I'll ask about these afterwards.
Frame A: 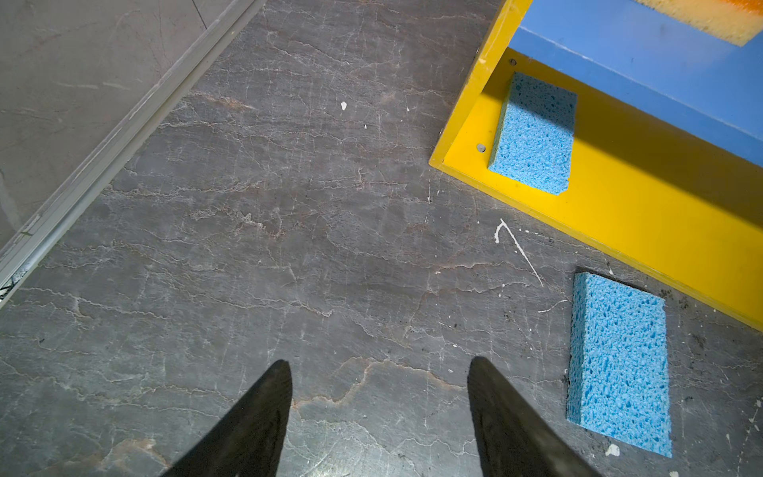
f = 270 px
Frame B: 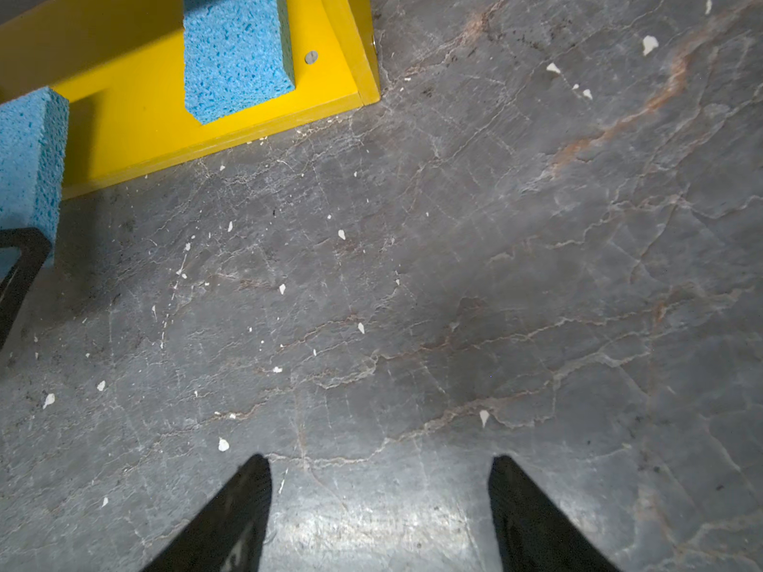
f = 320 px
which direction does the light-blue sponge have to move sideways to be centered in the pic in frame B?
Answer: right
